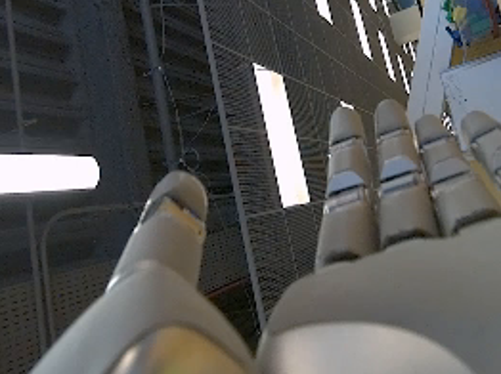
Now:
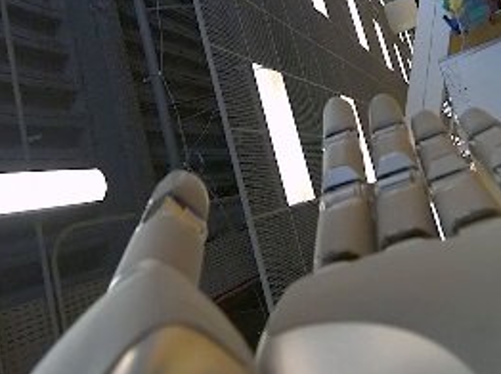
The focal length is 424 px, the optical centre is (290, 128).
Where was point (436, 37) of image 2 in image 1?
[439, 47]
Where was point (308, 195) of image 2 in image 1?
[303, 195]
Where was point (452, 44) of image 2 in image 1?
[453, 56]
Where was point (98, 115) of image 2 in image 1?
[97, 106]
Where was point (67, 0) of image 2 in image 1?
out of view
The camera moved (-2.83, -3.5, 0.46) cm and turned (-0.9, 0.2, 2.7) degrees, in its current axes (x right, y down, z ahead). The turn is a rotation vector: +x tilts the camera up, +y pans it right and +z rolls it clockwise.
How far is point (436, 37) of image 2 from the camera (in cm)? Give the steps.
Same point in image 1: (439, 47)
Lens distortion: small, but non-square pixels can throw off triangulation
Estimated depth ≈ 497.1 cm
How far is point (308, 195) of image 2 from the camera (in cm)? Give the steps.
Same point in image 1: (303, 195)
Lens distortion: small, but non-square pixels can throw off triangulation
Estimated depth ≈ 379.3 cm
